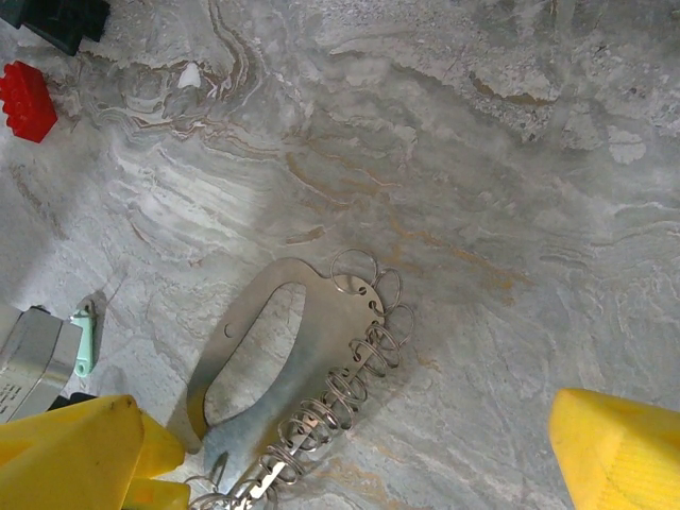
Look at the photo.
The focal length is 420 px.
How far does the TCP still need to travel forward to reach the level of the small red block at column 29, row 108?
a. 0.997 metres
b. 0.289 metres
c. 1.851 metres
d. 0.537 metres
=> b
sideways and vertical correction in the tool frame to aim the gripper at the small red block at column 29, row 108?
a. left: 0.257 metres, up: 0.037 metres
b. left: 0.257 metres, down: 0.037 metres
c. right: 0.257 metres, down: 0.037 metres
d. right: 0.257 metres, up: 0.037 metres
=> a
